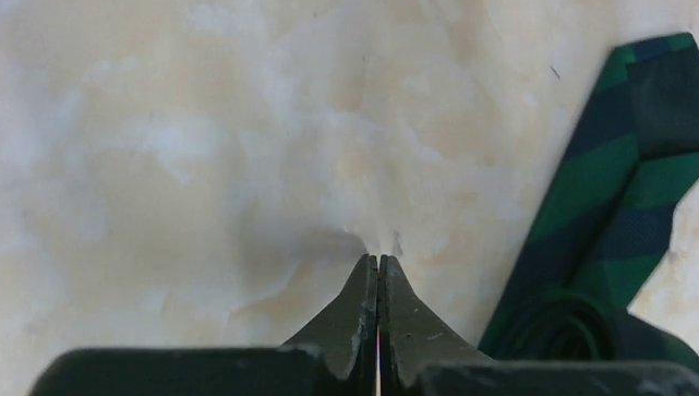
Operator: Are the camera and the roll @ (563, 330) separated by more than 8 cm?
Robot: Yes.
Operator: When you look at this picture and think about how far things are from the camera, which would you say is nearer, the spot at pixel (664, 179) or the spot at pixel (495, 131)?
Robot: The spot at pixel (495, 131).
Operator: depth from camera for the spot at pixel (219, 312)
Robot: About 14.1 cm.
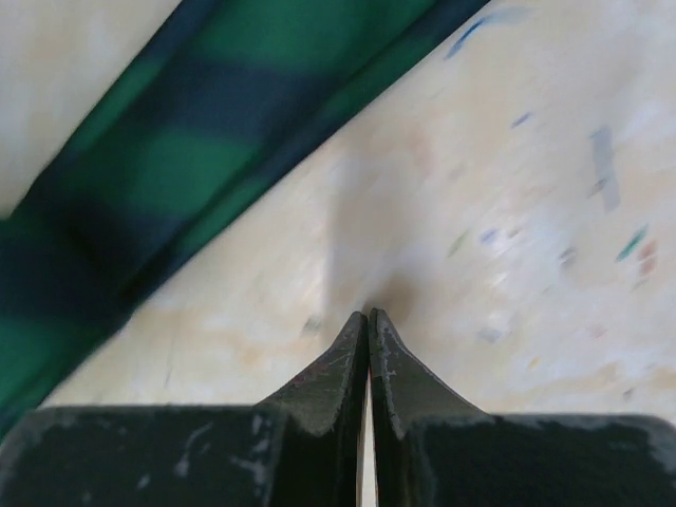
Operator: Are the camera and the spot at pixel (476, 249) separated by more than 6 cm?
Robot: Yes.
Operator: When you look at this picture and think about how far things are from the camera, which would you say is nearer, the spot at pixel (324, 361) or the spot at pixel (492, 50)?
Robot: The spot at pixel (324, 361).
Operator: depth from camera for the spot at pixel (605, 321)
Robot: About 14.1 cm.
